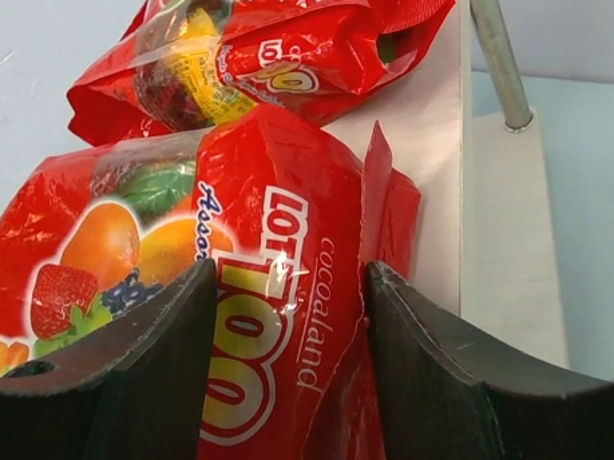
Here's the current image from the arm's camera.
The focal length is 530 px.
[request] I want the one farther from the camera, the spot at pixel x=515, y=297 or the spot at pixel x=187, y=389.
[reply] the spot at pixel x=515, y=297
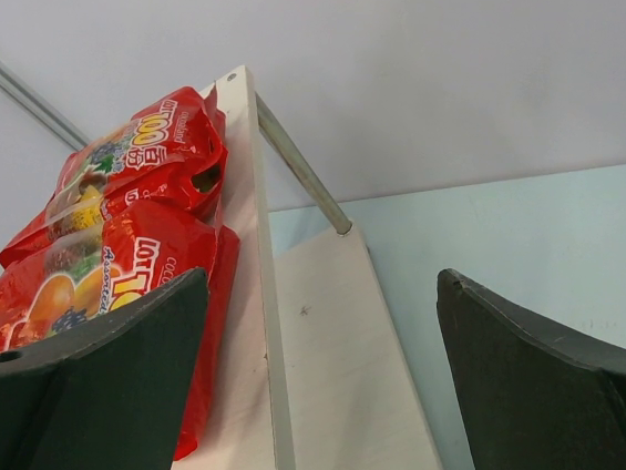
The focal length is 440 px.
[request] I want the one farther from the camera, the spot at pixel x=307, y=92 or the spot at pixel x=16, y=238.
[reply] the spot at pixel x=307, y=92
